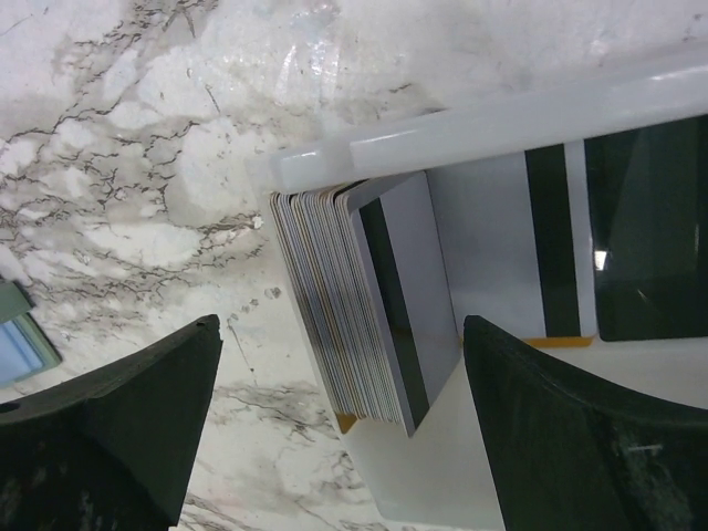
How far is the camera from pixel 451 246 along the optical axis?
18.0 cm

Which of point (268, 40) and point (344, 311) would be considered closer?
point (344, 311)

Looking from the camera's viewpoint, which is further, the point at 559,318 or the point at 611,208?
the point at 559,318

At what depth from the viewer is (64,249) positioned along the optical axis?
252 millimetres

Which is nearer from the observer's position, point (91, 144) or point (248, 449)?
point (91, 144)

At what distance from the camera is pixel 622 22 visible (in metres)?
0.135

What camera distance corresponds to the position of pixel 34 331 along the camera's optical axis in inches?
11.23

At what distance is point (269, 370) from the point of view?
24.1 centimetres

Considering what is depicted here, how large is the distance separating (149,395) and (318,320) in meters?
0.059

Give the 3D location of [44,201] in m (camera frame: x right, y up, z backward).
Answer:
(-0.176, 0.037, -0.241)

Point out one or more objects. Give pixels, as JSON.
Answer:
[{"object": "white tray", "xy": [443, 487]}]

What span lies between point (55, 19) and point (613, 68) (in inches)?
9.11

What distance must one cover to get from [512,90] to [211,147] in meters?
0.129

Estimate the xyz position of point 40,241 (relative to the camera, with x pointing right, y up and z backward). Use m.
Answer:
(-0.189, 0.016, -0.255)

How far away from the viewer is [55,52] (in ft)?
0.659

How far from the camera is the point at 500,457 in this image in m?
0.111

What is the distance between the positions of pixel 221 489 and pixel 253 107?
0.843ft

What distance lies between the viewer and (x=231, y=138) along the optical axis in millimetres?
191
